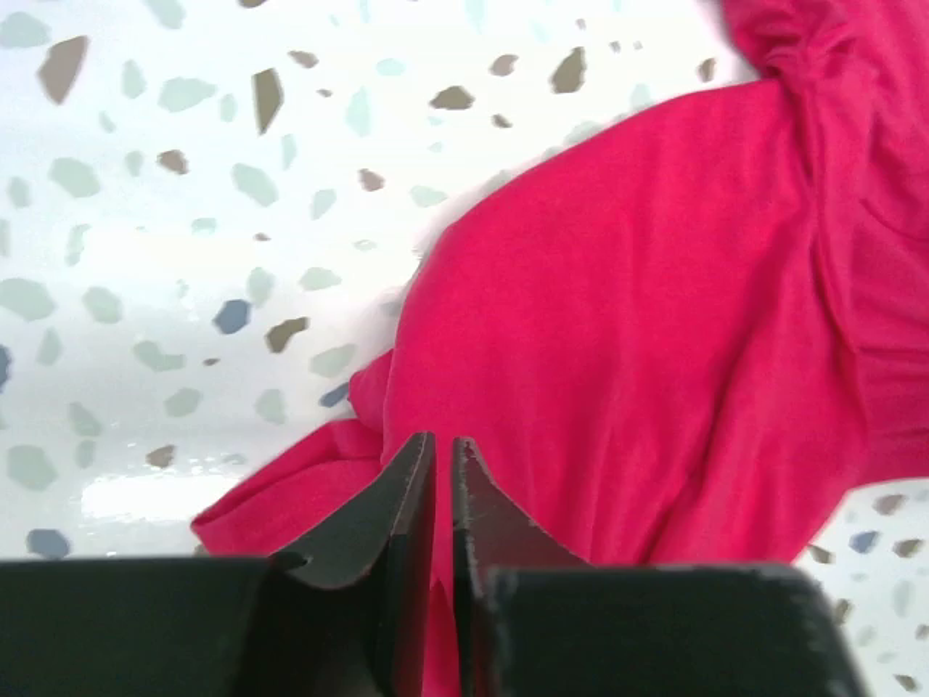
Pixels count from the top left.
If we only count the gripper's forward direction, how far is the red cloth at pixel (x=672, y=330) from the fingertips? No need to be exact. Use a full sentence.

The approach depth from the fingertips to the red cloth at pixel (x=672, y=330) is about 12 cm.

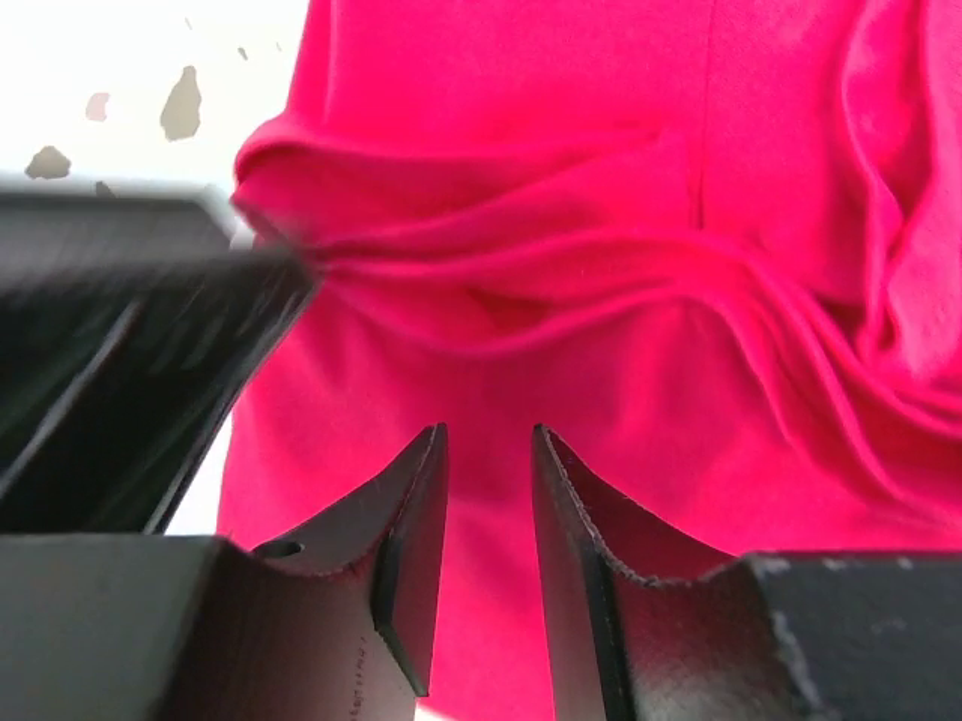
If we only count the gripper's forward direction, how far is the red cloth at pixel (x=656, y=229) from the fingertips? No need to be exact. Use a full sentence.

The approach depth from the fingertips to the red cloth at pixel (x=656, y=229) is about 3 cm.

